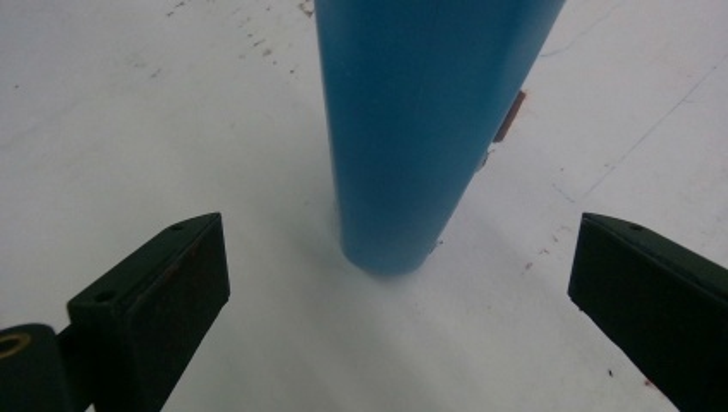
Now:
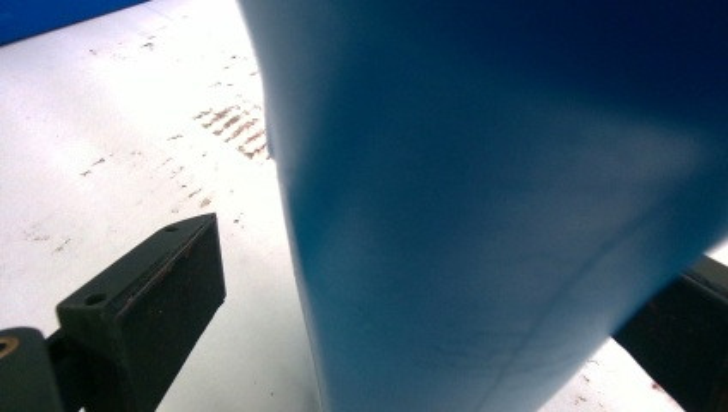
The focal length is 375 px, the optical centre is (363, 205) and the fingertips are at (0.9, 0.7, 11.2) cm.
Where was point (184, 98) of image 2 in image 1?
out of view
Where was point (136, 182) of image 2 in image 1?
[210, 28]
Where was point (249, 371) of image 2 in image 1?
[291, 186]
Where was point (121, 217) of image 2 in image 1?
[199, 55]
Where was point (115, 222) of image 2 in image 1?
[195, 59]
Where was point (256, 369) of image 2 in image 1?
[296, 185]
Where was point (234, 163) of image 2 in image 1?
[294, 20]
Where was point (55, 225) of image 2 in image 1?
[149, 56]
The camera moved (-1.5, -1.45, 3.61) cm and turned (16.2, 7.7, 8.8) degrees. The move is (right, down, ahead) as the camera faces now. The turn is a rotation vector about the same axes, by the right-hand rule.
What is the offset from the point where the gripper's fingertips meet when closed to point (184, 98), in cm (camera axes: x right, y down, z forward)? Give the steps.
In image 1: out of view, so can't triangulate
Depth: about 26.5 cm
Right of the camera: about -12.8 cm
Down from the camera: about -7.6 cm
From the fingertips = (right, down, depth) - fingertips = (-12.8, -7.6, 26.5) - (0.9, 0.7, 11.2) = (-13.7, -8.3, 15.3) cm
Would closing now pinch that exact spot? no
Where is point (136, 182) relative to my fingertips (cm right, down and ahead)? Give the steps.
In image 1: (210, 28)
Lens distortion: small, but there's too little parallax to triangulate reliably
Depth: about 21.1 cm
Right of the camera = (x - centre x) * depth / focal length = (136 - 363) * 21.1 / 375 = -12.8 cm
Down from the camera = (y - centre y) * depth / focal length = (182 - 205) * 21.1 / 375 = -1.3 cm
From the fingertips = (right, down, depth) - fingertips = (-12.8, -1.3, 21.1) - (0.9, 0.7, 11.2) = (-13.7, -2.0, 9.9) cm
Would closing now pinch that exact spot? no
